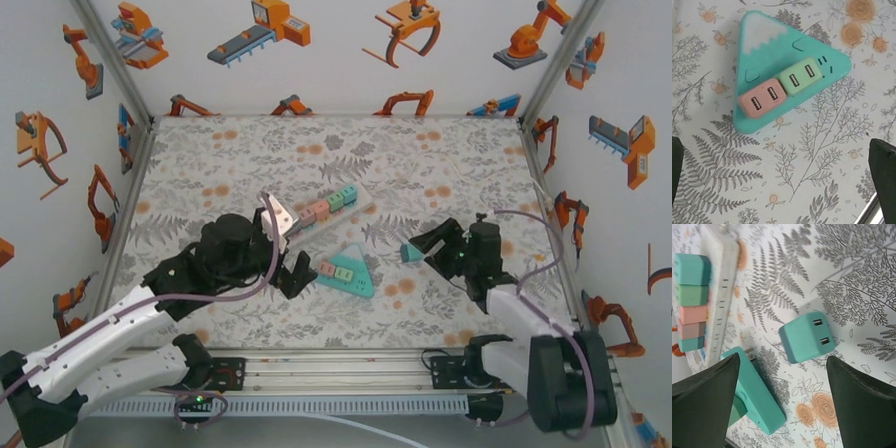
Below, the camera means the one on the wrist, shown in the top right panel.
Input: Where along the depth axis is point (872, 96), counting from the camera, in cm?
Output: Roughly 37.9 cm.
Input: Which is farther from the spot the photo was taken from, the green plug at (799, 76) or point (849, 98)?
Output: Point (849, 98) is more distant.
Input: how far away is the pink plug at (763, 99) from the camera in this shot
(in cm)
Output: Depth: 28.0 cm.
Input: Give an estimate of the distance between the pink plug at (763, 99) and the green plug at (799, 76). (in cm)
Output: Estimated: 4.1 cm.
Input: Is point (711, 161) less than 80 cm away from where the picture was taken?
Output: Yes
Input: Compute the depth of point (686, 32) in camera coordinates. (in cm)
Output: About 36.7 cm from the camera.
